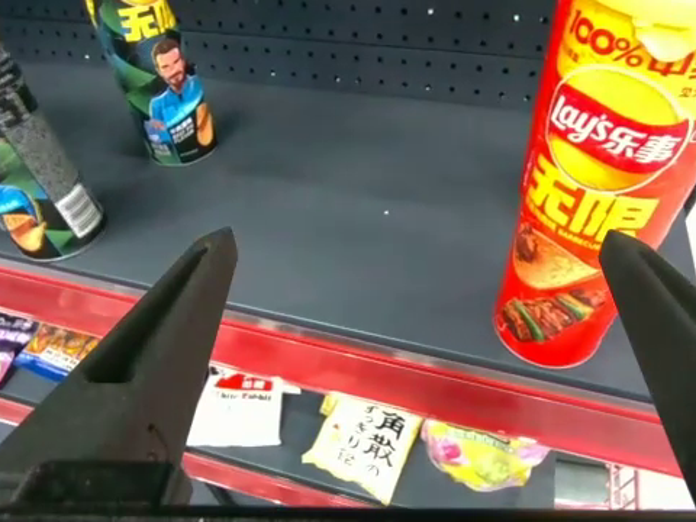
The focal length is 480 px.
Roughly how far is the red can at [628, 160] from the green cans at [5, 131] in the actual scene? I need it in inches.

13 inches

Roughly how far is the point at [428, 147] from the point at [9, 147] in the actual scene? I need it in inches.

12 inches

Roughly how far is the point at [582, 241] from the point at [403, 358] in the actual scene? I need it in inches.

5 inches

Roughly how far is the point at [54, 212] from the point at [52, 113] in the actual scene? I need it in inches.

10 inches

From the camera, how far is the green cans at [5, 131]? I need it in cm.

30 centimeters

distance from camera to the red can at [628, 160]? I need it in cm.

16 centimeters

